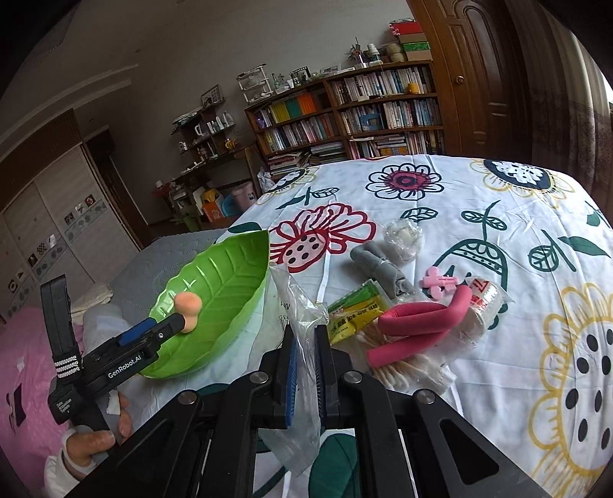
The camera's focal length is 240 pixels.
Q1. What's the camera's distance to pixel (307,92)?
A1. around 152.1 centimeters

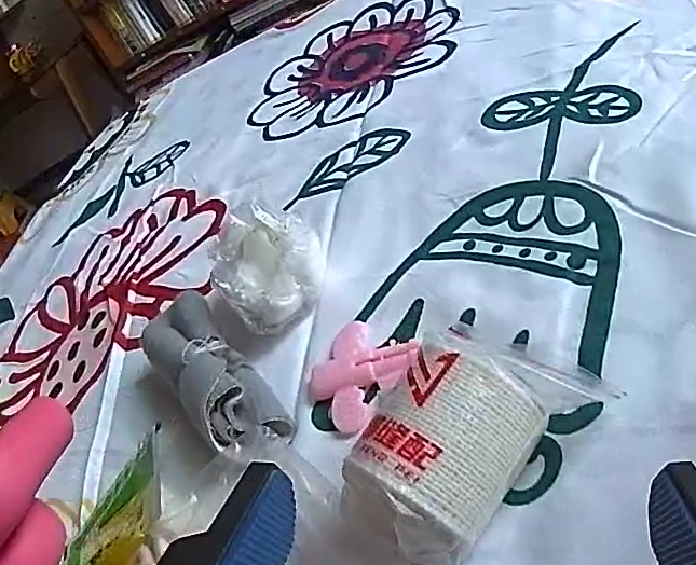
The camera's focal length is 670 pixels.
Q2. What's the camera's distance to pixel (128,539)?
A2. around 18.4 centimeters

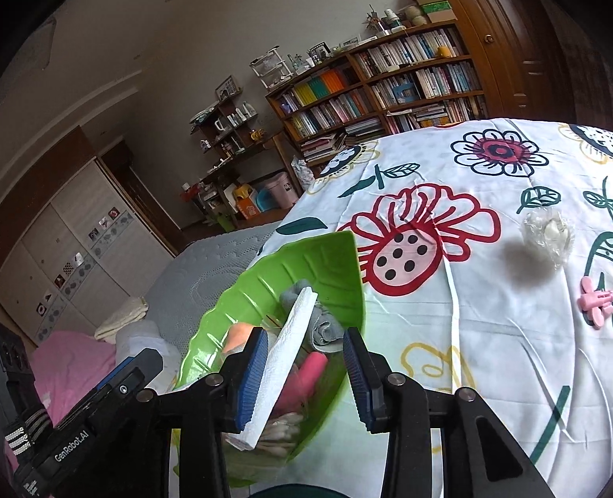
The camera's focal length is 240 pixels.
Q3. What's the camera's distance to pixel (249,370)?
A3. around 8.3 centimeters

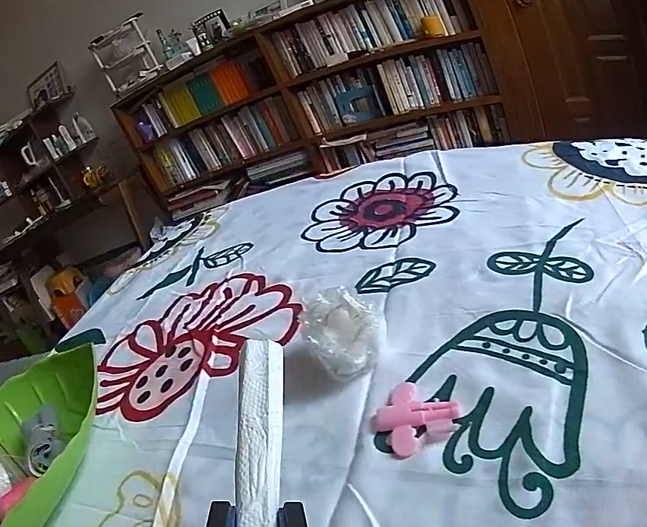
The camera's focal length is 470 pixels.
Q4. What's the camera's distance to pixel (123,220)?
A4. around 252.1 centimeters

